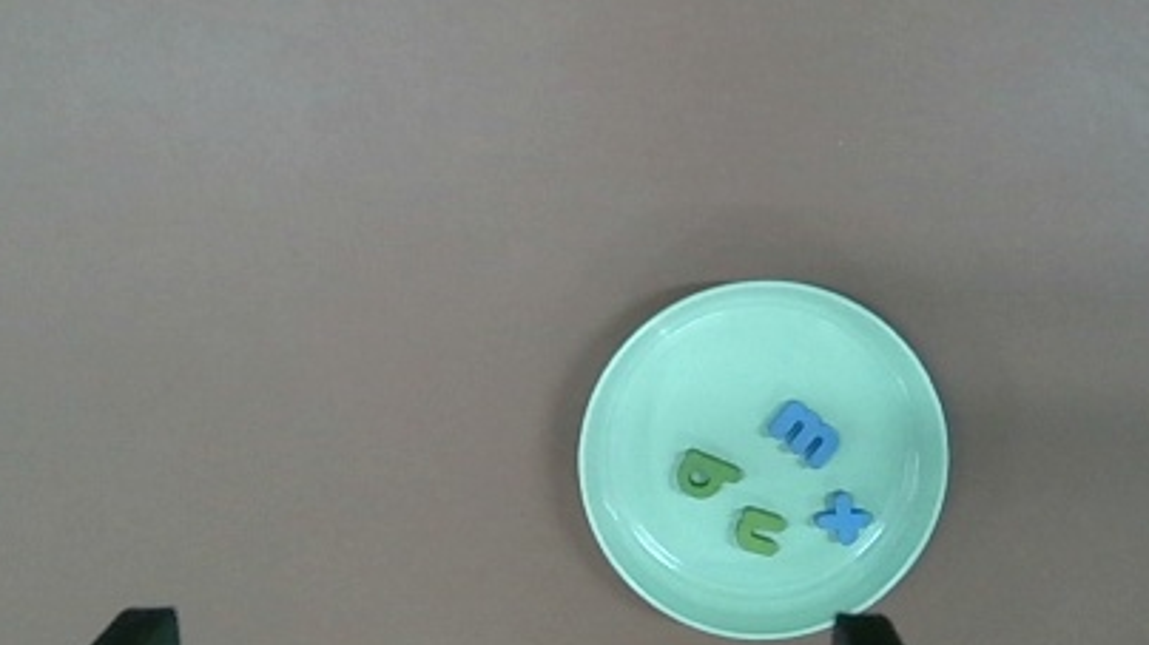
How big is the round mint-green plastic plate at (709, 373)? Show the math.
True span ~ 19.8 cm
Opposite edges: (581, 460), (945, 460)
Span in the image = 945 - 581 = 364 px
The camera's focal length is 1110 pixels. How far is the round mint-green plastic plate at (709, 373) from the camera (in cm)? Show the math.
Distance = focal length * true span / span in the image = 1110 * 19.8 / 364 = 60.4 cm
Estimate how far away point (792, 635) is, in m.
0.606
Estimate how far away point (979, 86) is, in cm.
60.5
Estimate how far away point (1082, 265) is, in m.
0.613
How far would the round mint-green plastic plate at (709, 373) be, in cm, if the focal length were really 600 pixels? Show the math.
Distance = focal length * true span / span in the image = 600 * 19.8 / 364 = 32.6 cm
